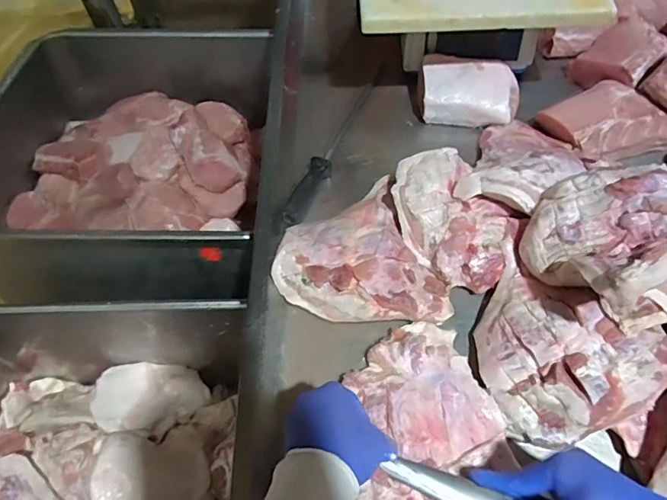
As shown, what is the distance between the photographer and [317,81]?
0.90 metres

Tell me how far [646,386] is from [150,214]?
3.126 ft

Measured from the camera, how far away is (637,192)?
0.55 metres

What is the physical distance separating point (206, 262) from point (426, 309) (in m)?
0.44

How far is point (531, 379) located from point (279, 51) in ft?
2.39

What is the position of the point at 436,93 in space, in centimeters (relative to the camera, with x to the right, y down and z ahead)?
(17.2, -26.2, 81.4)

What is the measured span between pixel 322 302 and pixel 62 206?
801 mm

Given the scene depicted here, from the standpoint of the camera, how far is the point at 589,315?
545 mm

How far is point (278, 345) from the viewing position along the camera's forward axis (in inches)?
24.37

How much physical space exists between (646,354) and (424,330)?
0.24m

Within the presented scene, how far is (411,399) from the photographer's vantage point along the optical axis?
1.791 feet

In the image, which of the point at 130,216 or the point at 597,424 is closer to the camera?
the point at 597,424

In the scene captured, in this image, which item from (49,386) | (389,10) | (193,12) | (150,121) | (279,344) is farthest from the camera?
(193,12)

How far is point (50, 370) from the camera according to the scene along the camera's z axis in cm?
108.9

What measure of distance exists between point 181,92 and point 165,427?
859mm

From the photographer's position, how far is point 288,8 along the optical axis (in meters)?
1.01

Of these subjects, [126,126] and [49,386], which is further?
[126,126]

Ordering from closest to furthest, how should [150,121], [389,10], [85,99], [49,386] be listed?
[389,10] → [49,386] → [150,121] → [85,99]

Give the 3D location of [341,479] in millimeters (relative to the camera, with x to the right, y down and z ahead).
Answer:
(6, 177, 376)

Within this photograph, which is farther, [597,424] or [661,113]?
[661,113]

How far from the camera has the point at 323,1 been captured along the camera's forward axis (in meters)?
1.07

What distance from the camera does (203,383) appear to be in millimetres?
1098

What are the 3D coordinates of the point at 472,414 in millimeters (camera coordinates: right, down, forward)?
(155, 183, 541)
